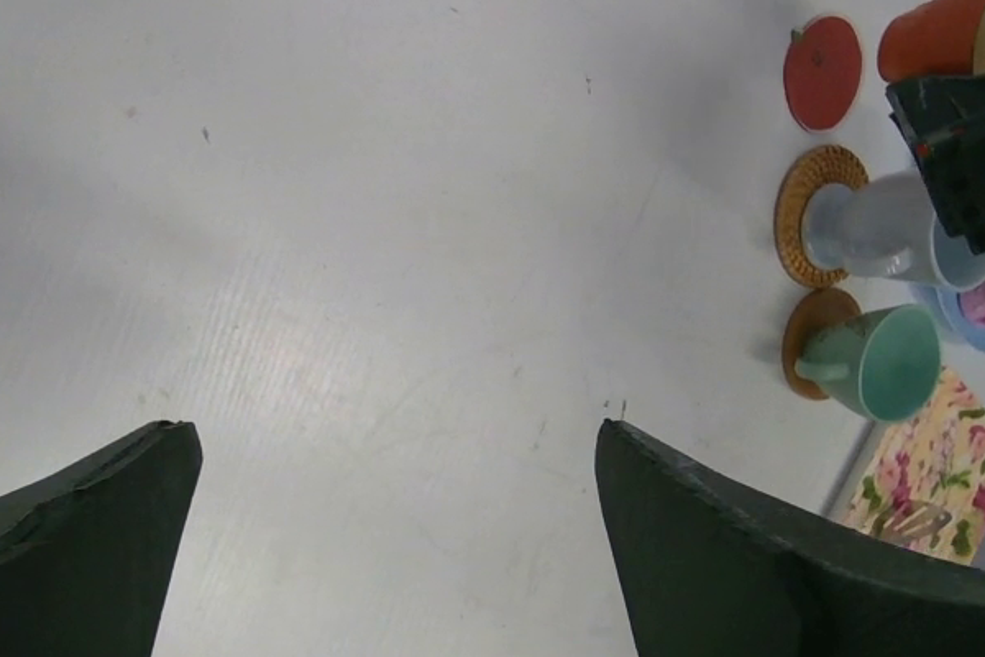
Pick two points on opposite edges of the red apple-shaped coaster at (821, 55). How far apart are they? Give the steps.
Real size ~ 8.0 cm
Edges: (822, 17), (822, 130)
Size in the image = 130 - 17 = 113 px
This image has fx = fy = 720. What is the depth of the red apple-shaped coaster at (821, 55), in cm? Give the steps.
Distance from the camera = focal length * real size / size in the image = 720 * 8.0 / 113 = 51.0 cm
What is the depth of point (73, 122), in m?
0.325
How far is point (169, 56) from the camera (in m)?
0.339
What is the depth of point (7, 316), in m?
0.326
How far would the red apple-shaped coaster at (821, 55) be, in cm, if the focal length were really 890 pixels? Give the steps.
Distance from the camera = focal length * real size / size in the image = 890 * 8.0 / 113 = 63.0 cm
